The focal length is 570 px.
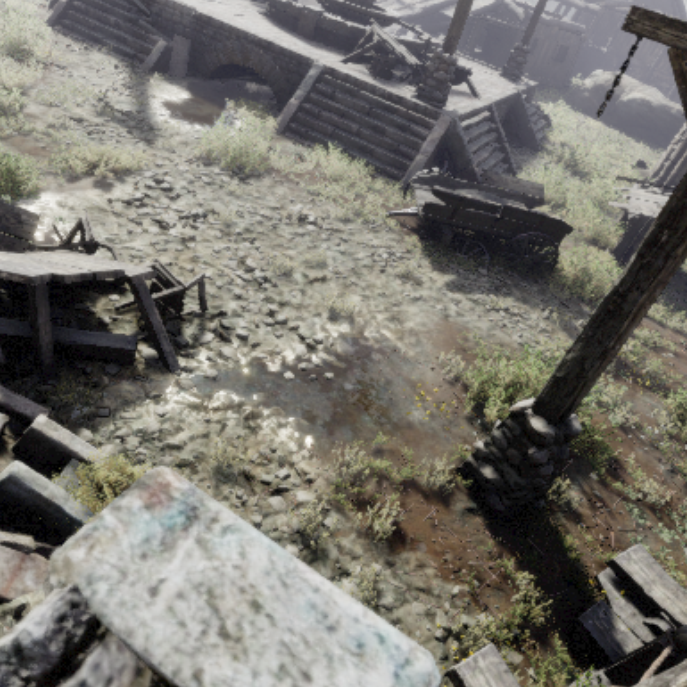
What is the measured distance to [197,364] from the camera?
6863 mm

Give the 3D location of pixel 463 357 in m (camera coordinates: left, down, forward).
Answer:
(-1.79, 0.21, 8.68)

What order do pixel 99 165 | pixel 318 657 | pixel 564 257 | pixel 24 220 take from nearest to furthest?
pixel 318 657 → pixel 24 220 → pixel 99 165 → pixel 564 257

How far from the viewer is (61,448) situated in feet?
16.6

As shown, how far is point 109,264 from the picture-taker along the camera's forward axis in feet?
22.3

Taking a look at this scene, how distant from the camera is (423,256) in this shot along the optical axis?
1115cm

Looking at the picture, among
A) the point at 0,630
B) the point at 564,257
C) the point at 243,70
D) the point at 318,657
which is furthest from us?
the point at 243,70

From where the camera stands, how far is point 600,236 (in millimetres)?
14654

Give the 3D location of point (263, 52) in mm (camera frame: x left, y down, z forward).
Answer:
(2197, -7863, 15359)

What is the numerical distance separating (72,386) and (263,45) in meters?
12.7

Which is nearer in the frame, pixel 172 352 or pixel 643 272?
pixel 643 272

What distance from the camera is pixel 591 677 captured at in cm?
499

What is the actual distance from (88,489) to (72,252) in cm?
363

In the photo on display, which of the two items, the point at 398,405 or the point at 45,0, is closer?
the point at 398,405

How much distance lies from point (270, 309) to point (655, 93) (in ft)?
95.9

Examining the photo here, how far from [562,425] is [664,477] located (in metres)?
2.94

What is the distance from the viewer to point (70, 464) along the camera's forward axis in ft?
16.6

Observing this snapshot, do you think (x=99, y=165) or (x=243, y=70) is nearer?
(x=99, y=165)

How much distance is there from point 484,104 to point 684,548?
44.1 ft

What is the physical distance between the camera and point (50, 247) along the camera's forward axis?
732cm

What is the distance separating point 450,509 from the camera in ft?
20.4

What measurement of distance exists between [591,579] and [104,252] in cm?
744

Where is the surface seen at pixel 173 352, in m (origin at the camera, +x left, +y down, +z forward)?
(2.01, 0.10, 6.68)
